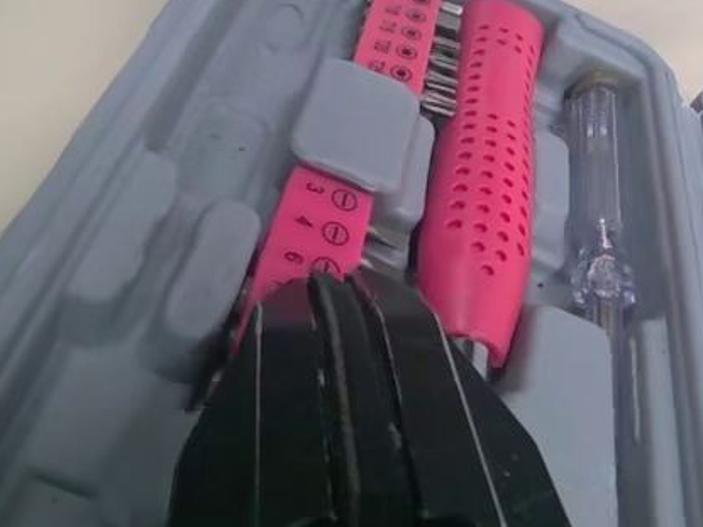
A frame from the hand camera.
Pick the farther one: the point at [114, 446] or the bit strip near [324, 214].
The bit strip near [324, 214].

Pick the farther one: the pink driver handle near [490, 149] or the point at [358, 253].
The pink driver handle near [490, 149].

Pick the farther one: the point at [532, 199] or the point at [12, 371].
The point at [532, 199].

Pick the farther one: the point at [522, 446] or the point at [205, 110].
The point at [205, 110].

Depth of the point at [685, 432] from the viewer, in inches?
4.7 in.

